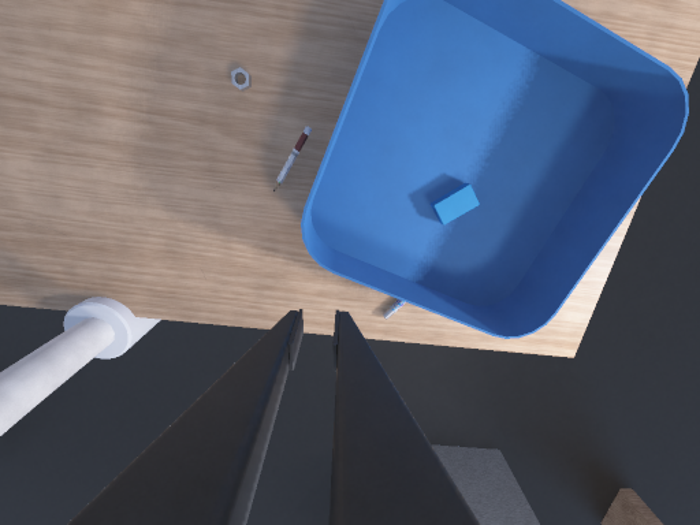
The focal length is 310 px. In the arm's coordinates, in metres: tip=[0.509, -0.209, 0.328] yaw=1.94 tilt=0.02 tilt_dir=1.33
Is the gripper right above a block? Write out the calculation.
Block: at (454, 204)
Spot straight below the gripper: (334, 209)
Offset right in the picture ~ 0.148 m
Offset up in the picture ~ 0.012 m
Picture right, in the arm's axes = (cos(yaw), sin(yaw)) = (cos(1.94), sin(1.94)) = (-0.361, 0.933)
Picture up, in the arm's axes = (-sin(yaw), cos(yaw)) = (-0.933, -0.361)
Move = offset right * picture right + offset up * picture up = 0.148 * (-0.361, 0.933) + 0.012 * (-0.933, -0.361) = (-0.065, 0.134) m
Target = tip + move = (0.509, -0.209) + (-0.065, 0.134) = (0.444, -0.075) m
Distance to move = sqrt((-0.065)**2 + 0.134**2) = 0.149 m
Lined up (within 0.02 m)? 0.149 >= 0.02, so no
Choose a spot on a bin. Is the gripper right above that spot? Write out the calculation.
Bin: at (503, 131)
Spot straight below the gripper: (334, 209)
Offset right in the picture ~ 0.203 m
Offset up in the picture ~ 0.097 m
Picture right, in the arm's axes = (cos(yaw), sin(yaw)) = (cos(1.94), sin(1.94)) = (-0.361, 0.933)
Picture up, in the arm's axes = (-sin(yaw), cos(yaw)) = (-0.933, -0.361)
Move = offset right * picture right + offset up * picture up = 0.203 * (-0.361, 0.933) + 0.097 * (-0.933, -0.361) = (-0.164, 0.154) m
Target = tip + move = (0.509, -0.209) + (-0.164, 0.154) = (0.345, -0.055) m
Distance to move = sqrt((-0.164)**2 + 0.154**2) = 0.225 m
Lined up (within 0.02 m)? 0.225 >= 0.02, so no
